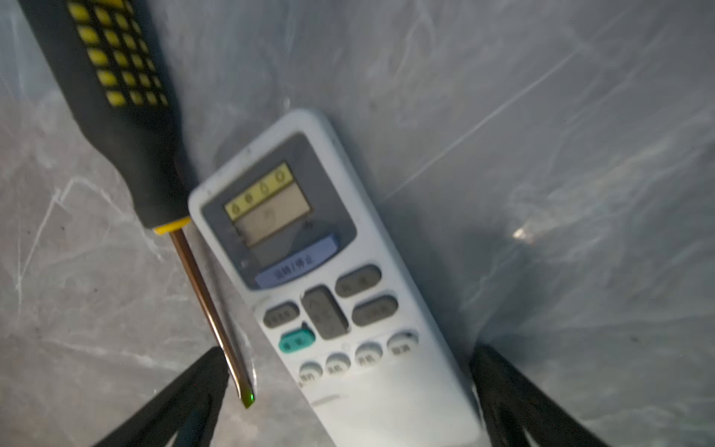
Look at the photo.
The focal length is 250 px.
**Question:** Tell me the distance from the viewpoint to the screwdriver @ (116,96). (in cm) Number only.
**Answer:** 8.1

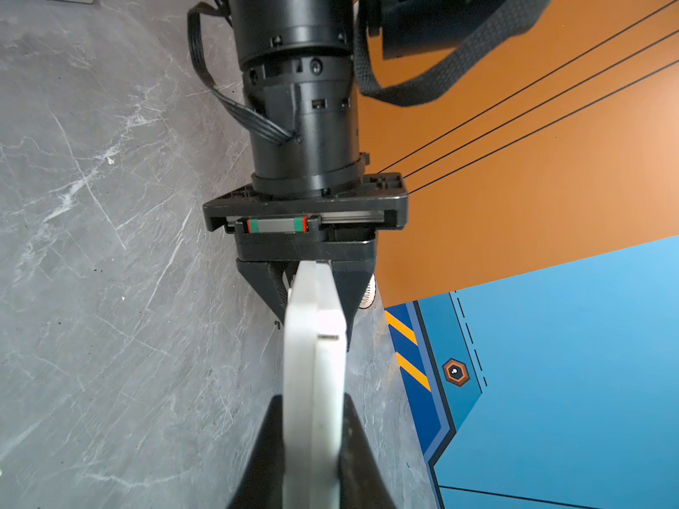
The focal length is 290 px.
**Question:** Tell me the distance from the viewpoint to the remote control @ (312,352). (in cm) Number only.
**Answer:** 6.5

